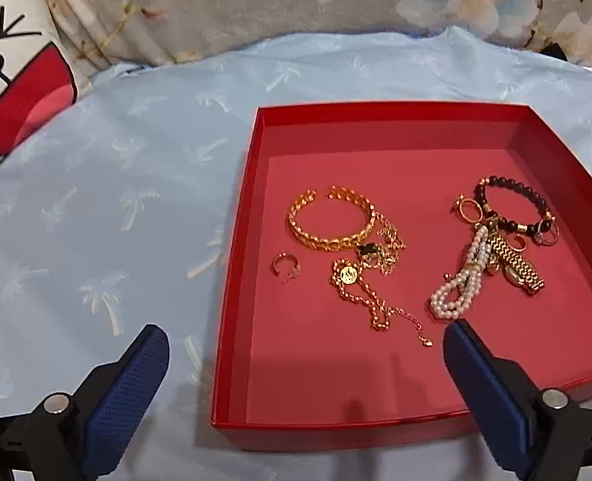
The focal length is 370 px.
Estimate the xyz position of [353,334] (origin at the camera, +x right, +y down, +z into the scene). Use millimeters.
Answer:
(31, 51, 195)

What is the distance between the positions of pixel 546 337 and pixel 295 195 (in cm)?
20.0

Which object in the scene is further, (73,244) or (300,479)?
(73,244)

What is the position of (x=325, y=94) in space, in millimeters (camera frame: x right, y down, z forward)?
(31, -154, 370)

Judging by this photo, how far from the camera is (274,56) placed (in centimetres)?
43.5

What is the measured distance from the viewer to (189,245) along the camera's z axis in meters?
0.250

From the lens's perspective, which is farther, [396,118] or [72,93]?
[72,93]

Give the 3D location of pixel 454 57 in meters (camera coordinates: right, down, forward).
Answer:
(0.195, -0.224, 0.385)

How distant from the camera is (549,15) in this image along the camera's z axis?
0.367 metres

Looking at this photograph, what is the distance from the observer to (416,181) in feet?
0.909

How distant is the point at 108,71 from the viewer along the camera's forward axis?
0.485 m

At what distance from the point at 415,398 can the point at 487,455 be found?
0.049 metres

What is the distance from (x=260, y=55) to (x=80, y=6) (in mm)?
307

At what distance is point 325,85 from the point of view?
14.77 inches

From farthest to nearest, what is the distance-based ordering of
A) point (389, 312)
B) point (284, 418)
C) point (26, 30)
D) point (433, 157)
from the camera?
1. point (26, 30)
2. point (433, 157)
3. point (389, 312)
4. point (284, 418)

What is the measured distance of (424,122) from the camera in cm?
28.7

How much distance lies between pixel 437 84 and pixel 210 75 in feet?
0.876

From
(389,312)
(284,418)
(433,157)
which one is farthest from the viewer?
(433,157)

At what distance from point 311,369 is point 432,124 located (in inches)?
8.71

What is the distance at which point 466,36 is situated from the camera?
1.301 feet

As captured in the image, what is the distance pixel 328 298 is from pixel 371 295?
2.5 cm

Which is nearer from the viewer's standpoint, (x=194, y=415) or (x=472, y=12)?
(x=194, y=415)

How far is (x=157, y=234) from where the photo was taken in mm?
260
